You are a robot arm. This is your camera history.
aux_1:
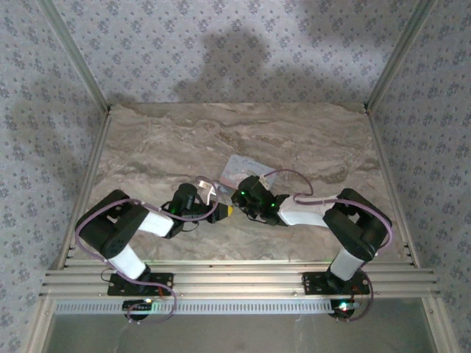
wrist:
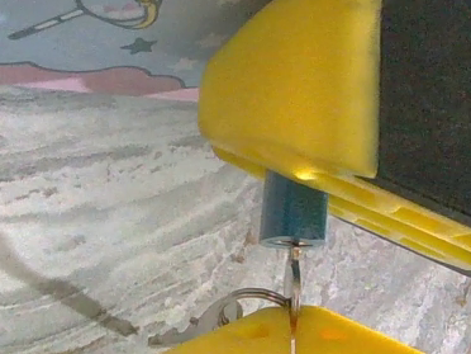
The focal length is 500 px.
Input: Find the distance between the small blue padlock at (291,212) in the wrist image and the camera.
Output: Roughly 8.6 centimetres.
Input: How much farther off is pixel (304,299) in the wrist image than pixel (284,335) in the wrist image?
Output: Roughly 7.7 centimetres.
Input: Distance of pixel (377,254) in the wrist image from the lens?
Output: Roughly 18.7 centimetres.
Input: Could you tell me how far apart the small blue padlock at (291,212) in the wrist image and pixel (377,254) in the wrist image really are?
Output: Roughly 11.2 centimetres.
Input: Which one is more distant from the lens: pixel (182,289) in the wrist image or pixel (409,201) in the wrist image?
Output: Pixel (182,289) in the wrist image.
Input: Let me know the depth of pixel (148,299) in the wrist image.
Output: Roughly 12.2 centimetres.
